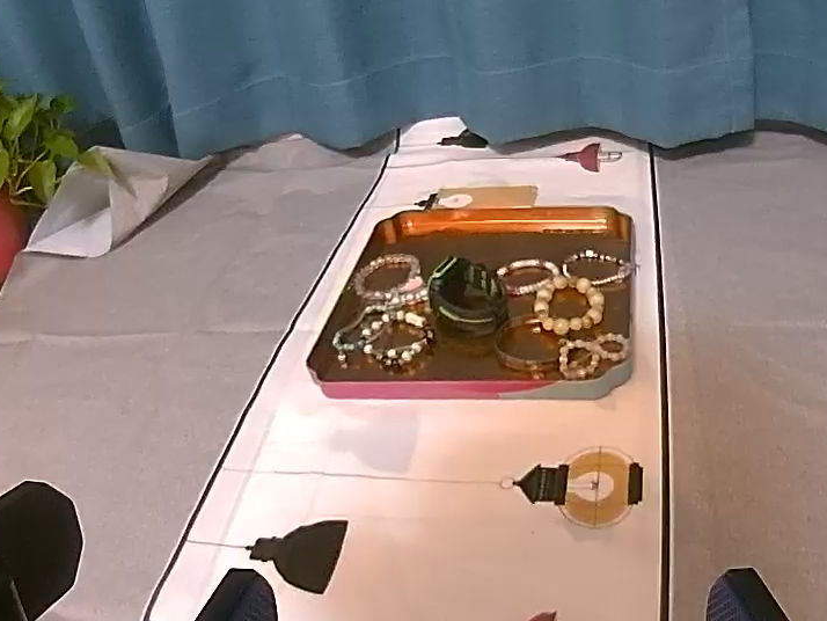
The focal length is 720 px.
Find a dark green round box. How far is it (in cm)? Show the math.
Location: (463, 297)
Edge pixels: (429, 302), (505, 295)
Size in the image = √((505 - 429)² + (302 - 295)²) = 76 px
True size ≈ 6.2 cm
Depth = focal length × true size / size in the image = 720 × 6.2 / 76 = 58.7 cm
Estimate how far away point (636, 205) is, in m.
0.688
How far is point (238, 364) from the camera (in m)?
0.595
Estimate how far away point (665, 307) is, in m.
0.563
